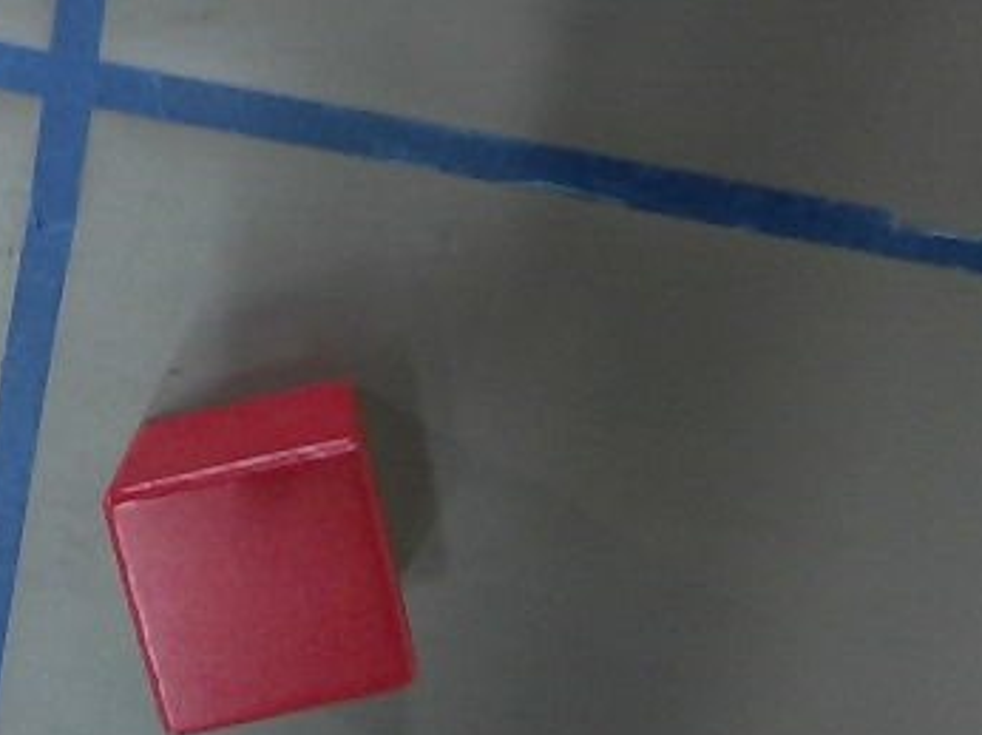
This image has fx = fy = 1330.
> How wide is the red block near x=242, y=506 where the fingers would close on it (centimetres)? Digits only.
4.5
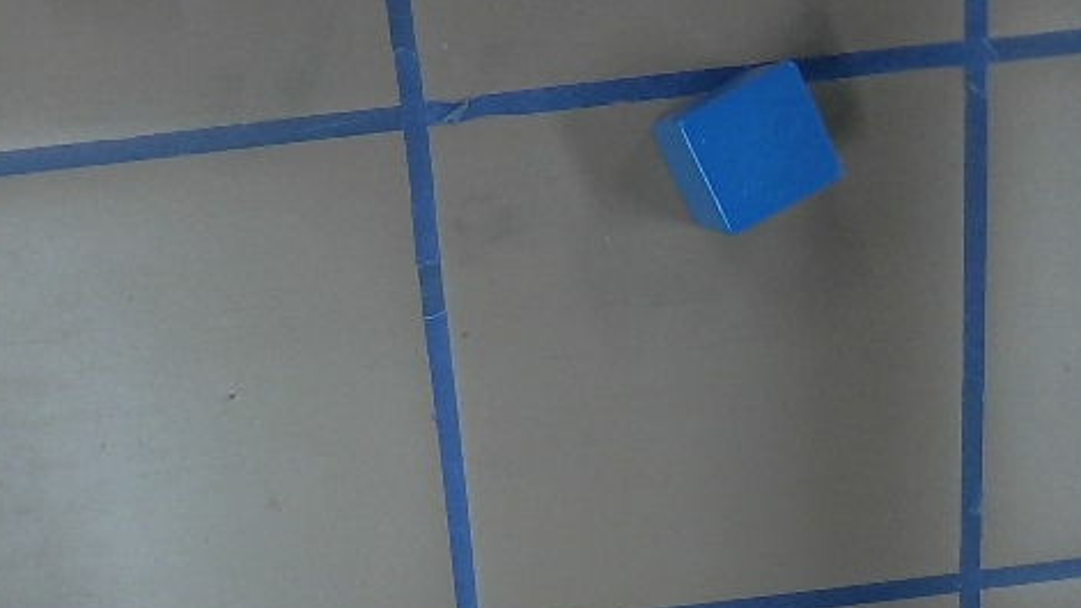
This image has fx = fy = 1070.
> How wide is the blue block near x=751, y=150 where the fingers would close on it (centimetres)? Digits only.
5.9
